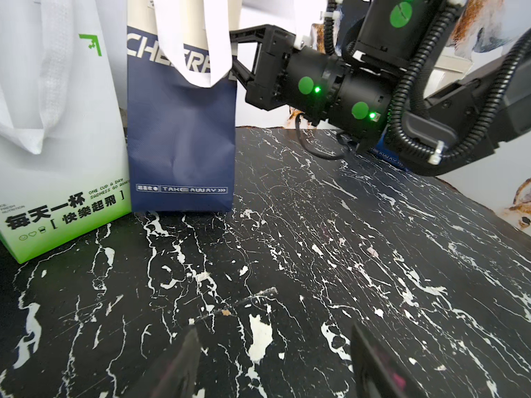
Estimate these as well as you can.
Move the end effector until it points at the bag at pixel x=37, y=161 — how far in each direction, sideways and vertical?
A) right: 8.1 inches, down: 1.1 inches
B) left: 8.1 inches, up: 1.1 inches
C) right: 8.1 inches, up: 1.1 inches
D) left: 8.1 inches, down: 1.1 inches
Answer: B) left: 8.1 inches, up: 1.1 inches
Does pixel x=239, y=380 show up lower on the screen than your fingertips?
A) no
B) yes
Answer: B) yes
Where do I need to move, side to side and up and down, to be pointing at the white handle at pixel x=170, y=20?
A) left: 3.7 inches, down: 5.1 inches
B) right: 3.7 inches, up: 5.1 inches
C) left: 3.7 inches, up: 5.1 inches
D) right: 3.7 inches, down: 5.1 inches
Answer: C) left: 3.7 inches, up: 5.1 inches
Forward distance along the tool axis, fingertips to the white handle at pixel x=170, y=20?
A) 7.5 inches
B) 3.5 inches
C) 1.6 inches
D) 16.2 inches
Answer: A) 7.5 inches
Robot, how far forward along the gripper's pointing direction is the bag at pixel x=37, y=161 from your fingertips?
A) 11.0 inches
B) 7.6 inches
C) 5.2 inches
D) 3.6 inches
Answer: C) 5.2 inches
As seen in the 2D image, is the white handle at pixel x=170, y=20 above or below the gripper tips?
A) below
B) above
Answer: B) above
